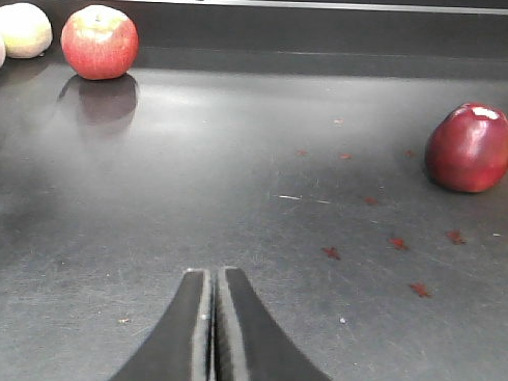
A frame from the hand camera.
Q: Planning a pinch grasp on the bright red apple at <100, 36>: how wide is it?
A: 99 millimetres wide.
